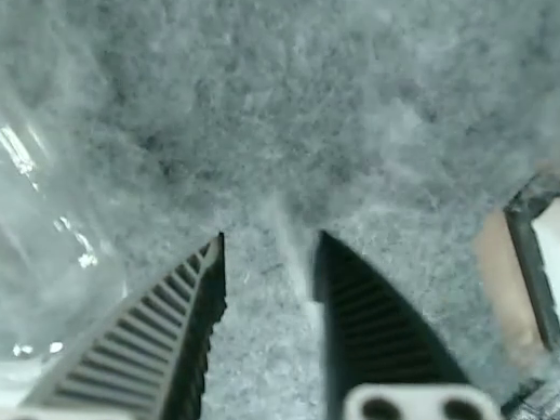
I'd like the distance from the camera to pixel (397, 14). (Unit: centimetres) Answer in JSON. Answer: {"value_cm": 10.7}
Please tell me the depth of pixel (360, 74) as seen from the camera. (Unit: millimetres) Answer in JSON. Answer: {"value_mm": 113}
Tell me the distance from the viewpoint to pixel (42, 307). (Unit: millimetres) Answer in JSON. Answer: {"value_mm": 143}
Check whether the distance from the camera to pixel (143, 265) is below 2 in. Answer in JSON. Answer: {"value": false}
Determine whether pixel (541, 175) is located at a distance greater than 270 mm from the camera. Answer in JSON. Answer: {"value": false}
